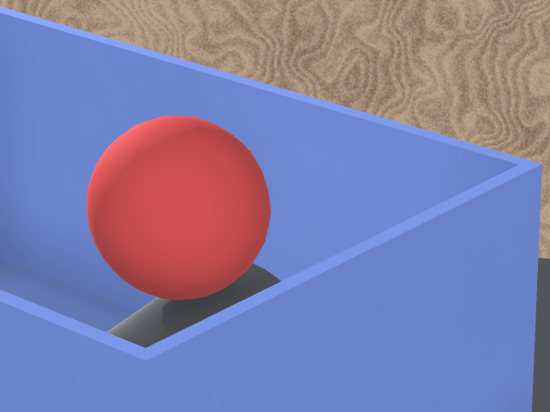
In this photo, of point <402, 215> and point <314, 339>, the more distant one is point <402, 215>.
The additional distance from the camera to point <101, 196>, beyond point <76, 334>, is 104 millimeters.
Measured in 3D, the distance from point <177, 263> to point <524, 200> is 125 millimeters.
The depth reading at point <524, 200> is 790 millimeters.
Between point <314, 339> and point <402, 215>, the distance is 132 millimeters.
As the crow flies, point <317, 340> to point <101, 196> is 105 millimeters.
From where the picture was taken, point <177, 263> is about 769 millimeters away.
